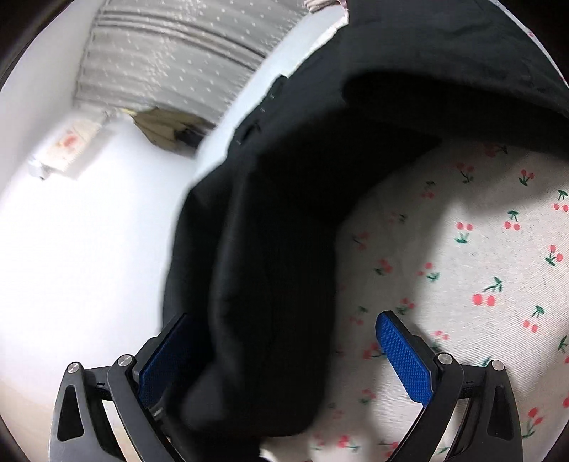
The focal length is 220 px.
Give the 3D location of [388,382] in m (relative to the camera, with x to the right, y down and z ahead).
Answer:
(0.068, 0.088, 0.115)

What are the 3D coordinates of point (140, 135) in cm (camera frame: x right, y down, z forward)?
(-162.4, -126.6, 180.2)

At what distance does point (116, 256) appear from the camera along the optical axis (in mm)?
1295

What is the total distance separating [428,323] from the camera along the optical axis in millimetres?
107

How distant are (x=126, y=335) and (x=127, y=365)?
1.604 meters

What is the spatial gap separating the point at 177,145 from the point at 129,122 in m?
0.742

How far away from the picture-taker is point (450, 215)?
4.37 inches

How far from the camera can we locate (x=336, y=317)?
167 millimetres

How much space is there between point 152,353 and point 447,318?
0.152m

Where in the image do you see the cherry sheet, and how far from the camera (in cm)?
(462,267), 9.8 cm

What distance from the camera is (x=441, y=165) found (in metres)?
0.119

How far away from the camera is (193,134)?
204.3 centimetres

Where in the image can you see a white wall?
(89, 249)

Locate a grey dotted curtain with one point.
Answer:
(171, 53)

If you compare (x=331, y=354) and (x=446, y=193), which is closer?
(x=446, y=193)

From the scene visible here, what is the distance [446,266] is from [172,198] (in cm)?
215.5

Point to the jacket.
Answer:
(270, 284)

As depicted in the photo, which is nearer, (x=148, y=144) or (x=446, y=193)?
(x=446, y=193)

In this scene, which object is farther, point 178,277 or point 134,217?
point 134,217

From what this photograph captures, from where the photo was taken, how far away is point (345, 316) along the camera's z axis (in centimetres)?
16.1

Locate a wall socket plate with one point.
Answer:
[68,146]

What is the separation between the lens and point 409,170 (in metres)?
0.143
